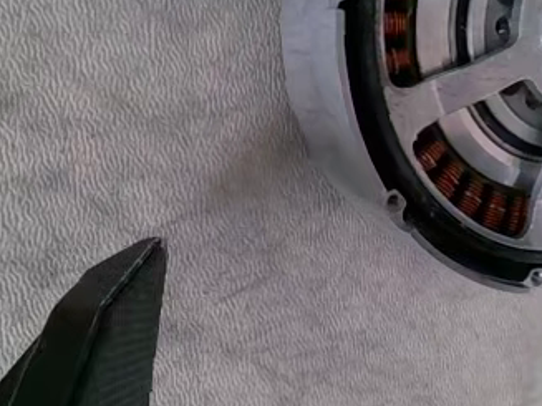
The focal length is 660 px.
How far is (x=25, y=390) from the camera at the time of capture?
0.072 metres

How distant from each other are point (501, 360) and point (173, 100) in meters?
0.108

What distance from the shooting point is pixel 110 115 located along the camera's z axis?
0.118 meters

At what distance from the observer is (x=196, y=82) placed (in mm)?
123

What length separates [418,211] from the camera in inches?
4.72

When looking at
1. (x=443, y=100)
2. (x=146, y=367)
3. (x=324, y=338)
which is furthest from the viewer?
(x=324, y=338)

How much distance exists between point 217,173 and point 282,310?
0.111ft

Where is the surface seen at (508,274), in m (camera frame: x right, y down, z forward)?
(0.048, 0.014, 0.131)

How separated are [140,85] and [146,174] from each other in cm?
1.7

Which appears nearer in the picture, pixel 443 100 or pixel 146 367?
pixel 146 367

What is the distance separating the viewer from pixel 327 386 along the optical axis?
149mm

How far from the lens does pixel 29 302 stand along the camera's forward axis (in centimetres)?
12.0

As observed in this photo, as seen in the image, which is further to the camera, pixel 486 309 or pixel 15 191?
pixel 486 309

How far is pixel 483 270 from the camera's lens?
128 mm

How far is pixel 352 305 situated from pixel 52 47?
3.25 inches

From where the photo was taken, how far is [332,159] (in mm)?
124

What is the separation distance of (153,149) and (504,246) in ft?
0.235

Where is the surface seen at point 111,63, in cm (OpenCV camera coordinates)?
(-2.8, -2.5, 11.7)

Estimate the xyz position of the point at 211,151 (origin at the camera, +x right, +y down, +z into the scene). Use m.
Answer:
(-0.011, -0.010, 0.127)

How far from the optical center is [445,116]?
0.121 meters

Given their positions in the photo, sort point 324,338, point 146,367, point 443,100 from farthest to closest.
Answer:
point 324,338
point 443,100
point 146,367

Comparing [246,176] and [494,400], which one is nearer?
[246,176]

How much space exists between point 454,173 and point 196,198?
5.0 centimetres
